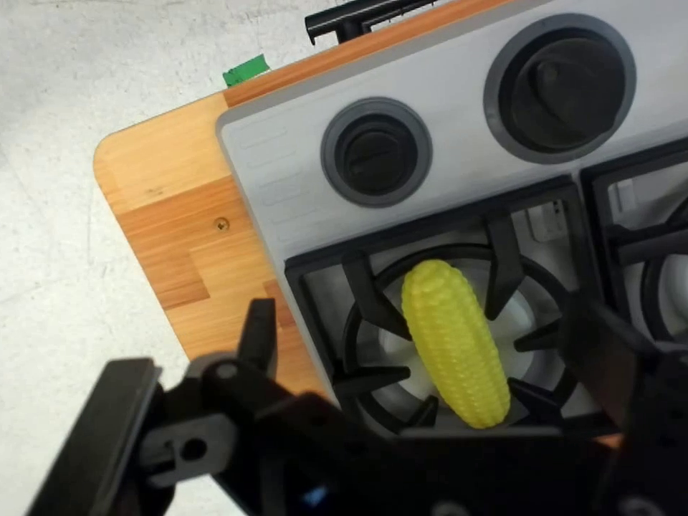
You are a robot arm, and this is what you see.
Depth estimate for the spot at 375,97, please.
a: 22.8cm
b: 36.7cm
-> a: 22.8cm
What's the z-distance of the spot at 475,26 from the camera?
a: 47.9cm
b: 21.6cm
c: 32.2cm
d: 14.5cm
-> b: 21.6cm
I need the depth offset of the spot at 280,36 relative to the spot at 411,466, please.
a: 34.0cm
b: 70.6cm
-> b: 70.6cm
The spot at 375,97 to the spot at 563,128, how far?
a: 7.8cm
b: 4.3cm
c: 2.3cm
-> a: 7.8cm
